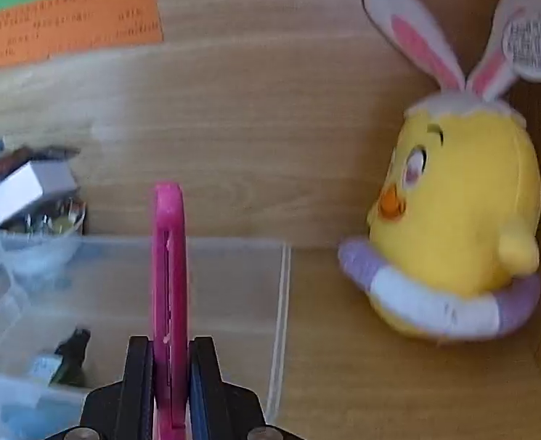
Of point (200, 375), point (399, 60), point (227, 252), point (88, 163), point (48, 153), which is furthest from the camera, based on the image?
point (88, 163)

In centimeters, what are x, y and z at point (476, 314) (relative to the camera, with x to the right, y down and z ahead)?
(12.8, 5.4, 24.9)

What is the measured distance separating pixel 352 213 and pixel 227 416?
36.5cm

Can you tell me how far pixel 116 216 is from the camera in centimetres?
45.6

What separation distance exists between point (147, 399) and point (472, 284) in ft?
0.775

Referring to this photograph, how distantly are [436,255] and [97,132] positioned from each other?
330 mm

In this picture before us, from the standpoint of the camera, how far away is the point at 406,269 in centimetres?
28.2

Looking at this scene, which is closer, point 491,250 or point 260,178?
point 491,250

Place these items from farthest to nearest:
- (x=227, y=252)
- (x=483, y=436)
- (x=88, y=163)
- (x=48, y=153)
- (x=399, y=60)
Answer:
1. (x=88, y=163)
2. (x=48, y=153)
3. (x=399, y=60)
4. (x=227, y=252)
5. (x=483, y=436)

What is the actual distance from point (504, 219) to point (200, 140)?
0.909ft

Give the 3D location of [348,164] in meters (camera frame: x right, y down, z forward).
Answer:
(0.074, -0.051, 0.414)

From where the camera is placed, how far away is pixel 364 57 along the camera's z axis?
0.367 metres

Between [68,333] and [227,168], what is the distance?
8.28 inches

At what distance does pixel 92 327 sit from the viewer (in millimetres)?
348

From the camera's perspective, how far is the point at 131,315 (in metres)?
0.362

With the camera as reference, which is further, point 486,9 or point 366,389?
point 486,9

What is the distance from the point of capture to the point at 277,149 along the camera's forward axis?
0.413 metres

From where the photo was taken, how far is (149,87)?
0.393m

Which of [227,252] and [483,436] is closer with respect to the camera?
[483,436]

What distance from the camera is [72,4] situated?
1.163 feet

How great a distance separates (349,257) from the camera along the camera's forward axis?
314mm

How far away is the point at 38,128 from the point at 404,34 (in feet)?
1.192

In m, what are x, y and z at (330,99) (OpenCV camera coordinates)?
(0.056, -0.105, 0.388)
